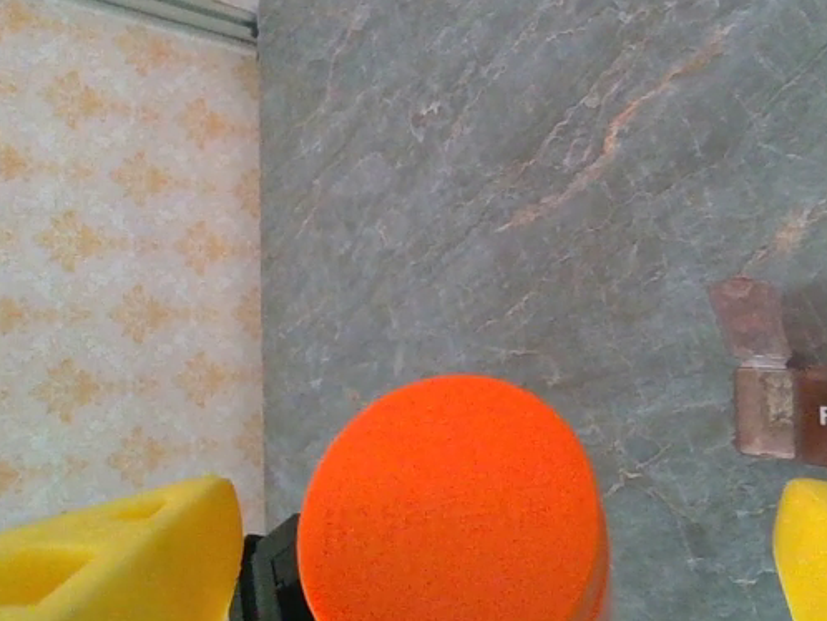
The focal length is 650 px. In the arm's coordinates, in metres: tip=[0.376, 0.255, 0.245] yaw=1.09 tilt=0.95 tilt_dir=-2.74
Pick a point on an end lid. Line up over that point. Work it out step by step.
End lid: at (749, 319)
Going straight down, the gripper lands at: (554, 499)
Offset right in the image ≈ -0.058 m (measured parallel to the ground, though from here the point appears right of the landing spot)
Offset up in the image ≈ 0.029 m
Image right, in the arm's axes = (cos(yaw), sin(yaw)) = (cos(1.09), sin(1.09)) = (0.462, 0.887)
Image up, in the arm's axes = (-sin(yaw), cos(yaw)) = (-0.887, 0.462)
Move = offset right × image right + offset up × image up = -0.058 × (0.462, 0.887) + 0.029 × (-0.887, 0.462) = (-0.053, -0.038) m
Goal = tip + move = (0.376, 0.255) + (-0.053, -0.038) = (0.323, 0.217) m
Length of the move = √((-0.053)² + (-0.038)²) = 0.065 m
Already lined up (within 0.02 m)? 0.065 ≥ 0.02, so no
